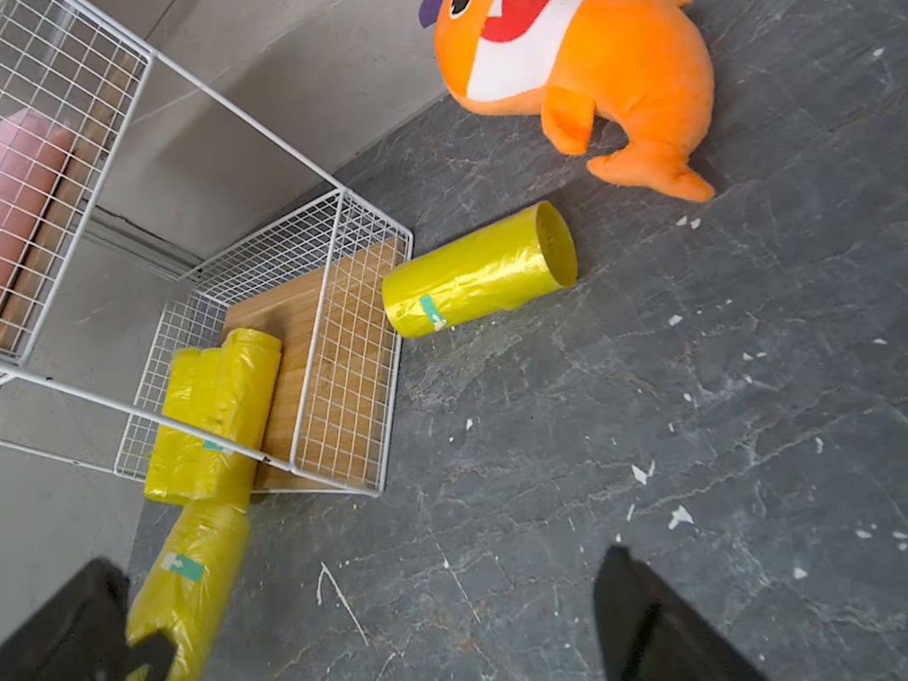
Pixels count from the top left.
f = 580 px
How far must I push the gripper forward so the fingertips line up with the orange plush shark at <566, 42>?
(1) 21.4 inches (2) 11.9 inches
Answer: 2
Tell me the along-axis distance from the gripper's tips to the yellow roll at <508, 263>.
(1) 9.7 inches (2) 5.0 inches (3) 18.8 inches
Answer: 1
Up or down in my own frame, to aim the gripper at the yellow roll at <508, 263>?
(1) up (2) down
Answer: 2
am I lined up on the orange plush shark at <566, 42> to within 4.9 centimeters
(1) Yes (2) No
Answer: 2
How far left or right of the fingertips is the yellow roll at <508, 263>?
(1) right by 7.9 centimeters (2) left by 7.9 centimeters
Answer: 1
